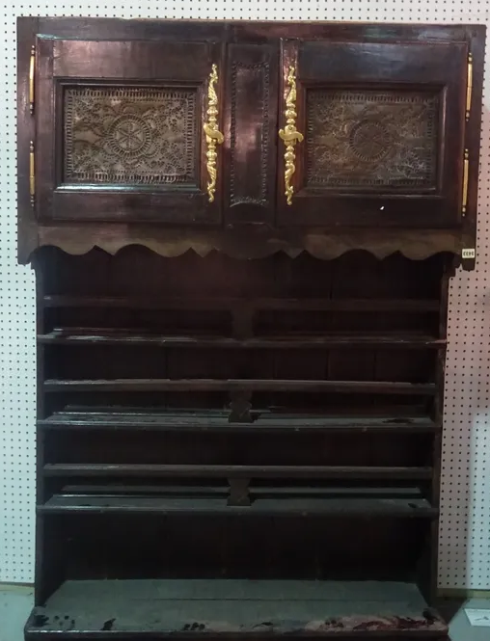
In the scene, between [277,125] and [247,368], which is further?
[247,368]

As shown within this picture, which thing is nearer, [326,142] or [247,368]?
[326,142]

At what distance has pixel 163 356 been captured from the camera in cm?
211

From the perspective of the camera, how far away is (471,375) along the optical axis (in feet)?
7.21

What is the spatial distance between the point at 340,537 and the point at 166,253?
110cm

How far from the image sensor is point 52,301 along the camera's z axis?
1953 mm

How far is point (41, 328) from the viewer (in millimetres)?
1949

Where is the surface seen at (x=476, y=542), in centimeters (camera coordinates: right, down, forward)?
(75, 72, 226)

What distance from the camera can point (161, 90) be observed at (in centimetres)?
174

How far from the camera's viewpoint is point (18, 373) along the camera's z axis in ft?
7.10

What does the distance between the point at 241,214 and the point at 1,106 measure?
0.86 meters

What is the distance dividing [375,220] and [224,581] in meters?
1.23

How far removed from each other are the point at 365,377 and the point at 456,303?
0.37 metres

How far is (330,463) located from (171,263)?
80 cm

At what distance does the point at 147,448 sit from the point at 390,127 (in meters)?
1.19

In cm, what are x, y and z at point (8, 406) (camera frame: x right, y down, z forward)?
(-76, 27, 218)

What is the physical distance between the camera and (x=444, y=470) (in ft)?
7.31

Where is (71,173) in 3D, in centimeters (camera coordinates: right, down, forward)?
(-44, -38, 174)

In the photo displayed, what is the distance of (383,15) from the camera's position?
2.05m

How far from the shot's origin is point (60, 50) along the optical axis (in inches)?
67.0
